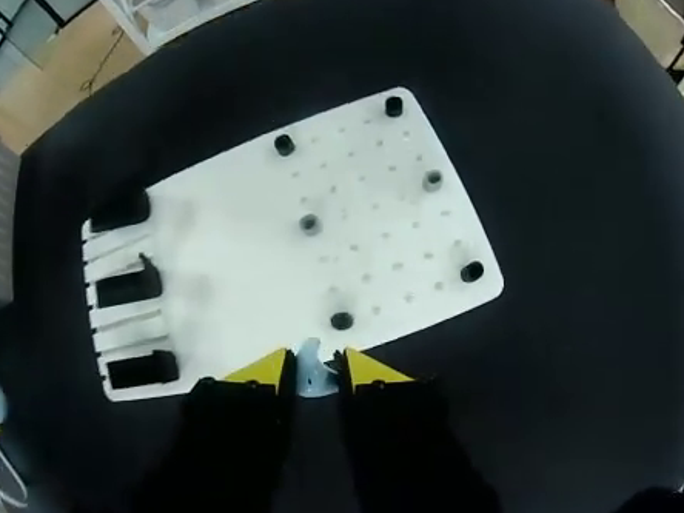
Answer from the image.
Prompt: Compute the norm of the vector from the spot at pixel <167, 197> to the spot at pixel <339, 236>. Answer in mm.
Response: 135

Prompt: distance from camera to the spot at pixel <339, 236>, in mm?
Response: 198

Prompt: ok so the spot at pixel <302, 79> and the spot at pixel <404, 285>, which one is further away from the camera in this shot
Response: spot at pixel <302, 79>

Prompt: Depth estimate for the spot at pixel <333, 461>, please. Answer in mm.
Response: 178

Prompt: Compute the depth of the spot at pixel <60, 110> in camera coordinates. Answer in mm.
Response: 1323

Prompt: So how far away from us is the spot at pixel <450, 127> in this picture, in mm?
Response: 210

